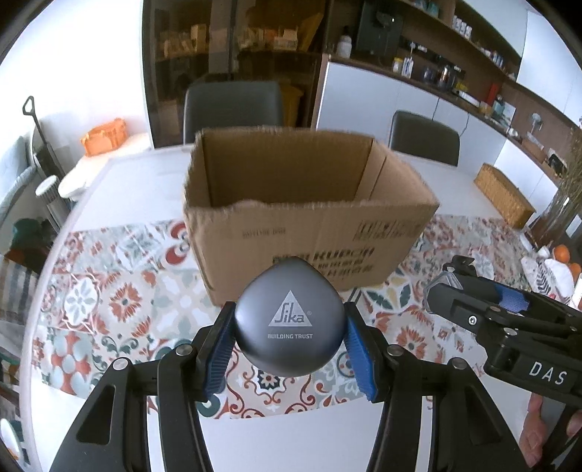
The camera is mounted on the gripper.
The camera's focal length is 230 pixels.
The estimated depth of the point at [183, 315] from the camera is 0.240m.
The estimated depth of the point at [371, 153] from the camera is 0.298m.
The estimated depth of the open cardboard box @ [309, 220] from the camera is 0.176m.
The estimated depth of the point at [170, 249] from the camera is 0.303m.
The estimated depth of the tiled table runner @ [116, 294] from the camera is 0.240m.
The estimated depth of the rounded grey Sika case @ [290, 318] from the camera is 0.095m.
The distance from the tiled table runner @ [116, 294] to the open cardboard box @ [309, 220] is 0.276m.
